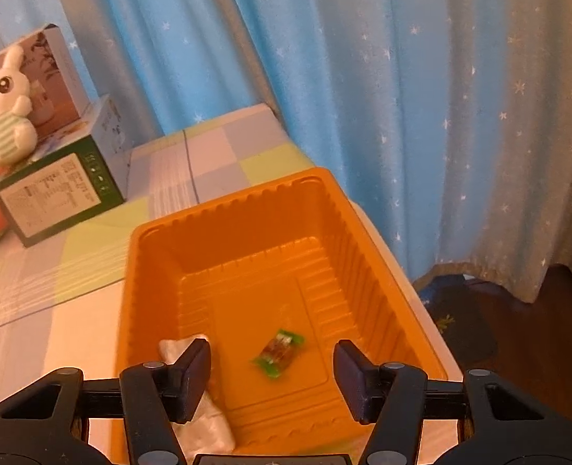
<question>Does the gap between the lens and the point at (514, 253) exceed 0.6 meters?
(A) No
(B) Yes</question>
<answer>(B) Yes</answer>
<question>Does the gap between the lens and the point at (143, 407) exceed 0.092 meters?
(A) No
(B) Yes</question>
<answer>(A) No</answer>
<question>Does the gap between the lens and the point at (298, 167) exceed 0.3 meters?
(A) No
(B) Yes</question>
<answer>(B) Yes</answer>
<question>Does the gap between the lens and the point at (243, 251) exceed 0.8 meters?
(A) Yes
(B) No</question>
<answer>(B) No</answer>
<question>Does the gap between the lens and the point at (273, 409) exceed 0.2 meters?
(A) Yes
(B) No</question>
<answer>(A) Yes</answer>
